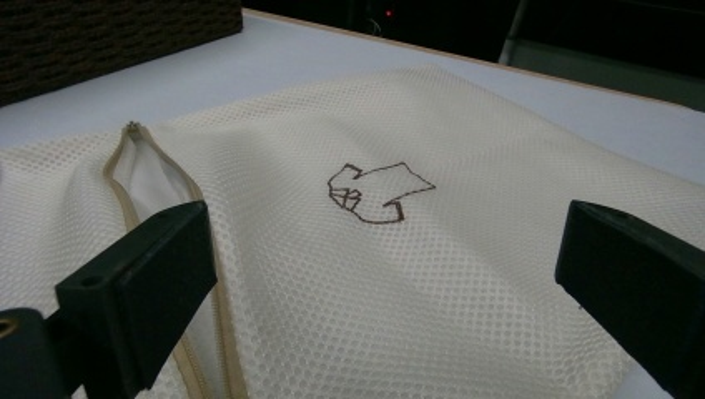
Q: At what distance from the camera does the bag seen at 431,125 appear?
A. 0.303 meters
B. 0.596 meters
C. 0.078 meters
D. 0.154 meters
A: A
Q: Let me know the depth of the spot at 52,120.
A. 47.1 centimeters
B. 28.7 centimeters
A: B
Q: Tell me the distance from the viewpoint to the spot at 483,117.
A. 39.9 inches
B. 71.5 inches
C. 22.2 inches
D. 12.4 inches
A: D
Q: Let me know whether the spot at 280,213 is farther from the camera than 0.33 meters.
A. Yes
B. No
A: B
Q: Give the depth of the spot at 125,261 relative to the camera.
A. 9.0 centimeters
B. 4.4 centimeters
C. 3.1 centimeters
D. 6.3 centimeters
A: D
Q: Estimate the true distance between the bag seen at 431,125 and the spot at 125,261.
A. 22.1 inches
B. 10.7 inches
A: B
